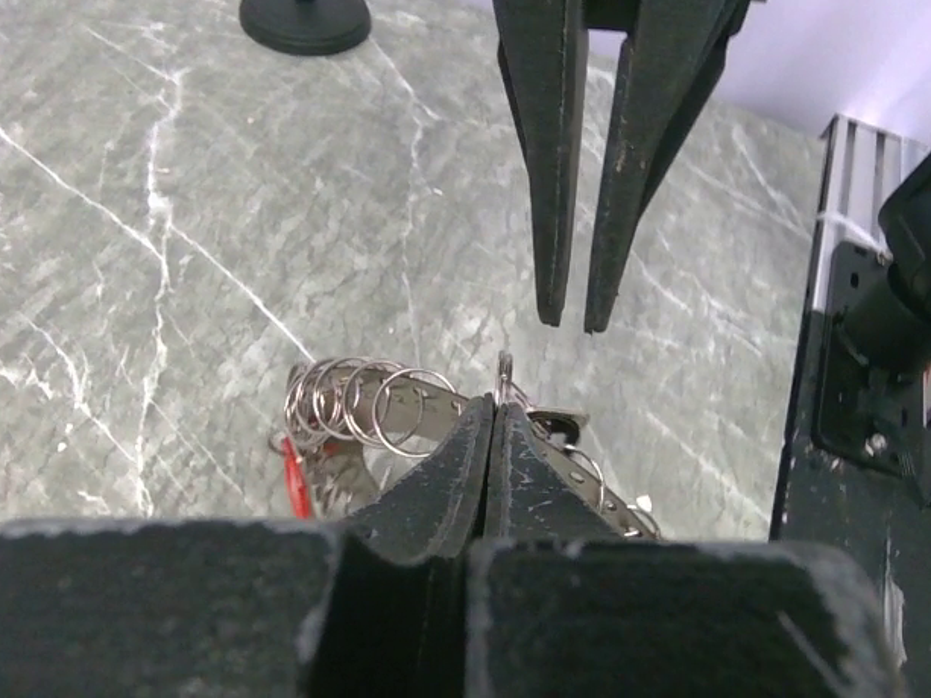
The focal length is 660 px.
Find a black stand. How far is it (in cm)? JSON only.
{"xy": [306, 15], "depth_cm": 55.8}
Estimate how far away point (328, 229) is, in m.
0.442
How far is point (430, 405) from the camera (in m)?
0.306
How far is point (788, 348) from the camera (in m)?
0.456
